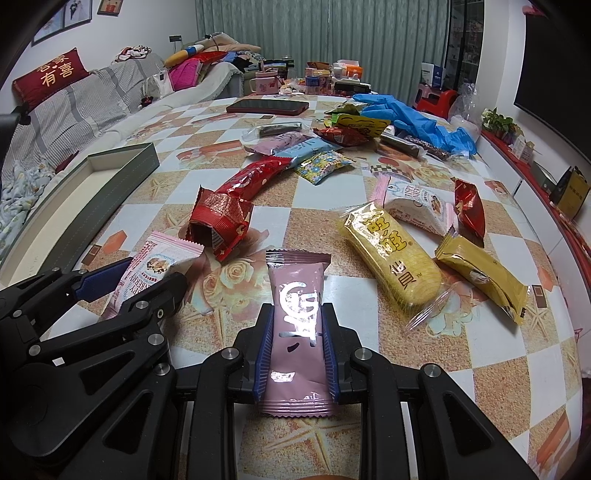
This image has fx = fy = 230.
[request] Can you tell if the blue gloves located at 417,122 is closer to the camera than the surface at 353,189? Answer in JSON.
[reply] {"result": false}
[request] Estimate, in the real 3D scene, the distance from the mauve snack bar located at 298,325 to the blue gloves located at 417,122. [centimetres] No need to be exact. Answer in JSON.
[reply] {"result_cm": 34}
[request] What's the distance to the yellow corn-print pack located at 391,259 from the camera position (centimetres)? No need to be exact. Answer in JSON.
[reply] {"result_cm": 13}
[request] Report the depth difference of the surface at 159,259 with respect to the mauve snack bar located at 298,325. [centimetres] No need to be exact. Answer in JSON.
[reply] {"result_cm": 2}
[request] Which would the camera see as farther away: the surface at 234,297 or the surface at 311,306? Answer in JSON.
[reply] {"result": "surface at 234,297"}
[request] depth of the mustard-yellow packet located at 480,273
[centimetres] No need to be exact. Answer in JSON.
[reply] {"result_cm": 12}
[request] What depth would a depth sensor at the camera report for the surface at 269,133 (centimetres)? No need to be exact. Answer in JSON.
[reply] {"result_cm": 28}
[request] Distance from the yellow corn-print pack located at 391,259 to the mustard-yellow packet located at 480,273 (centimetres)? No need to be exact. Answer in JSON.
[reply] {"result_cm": 7}
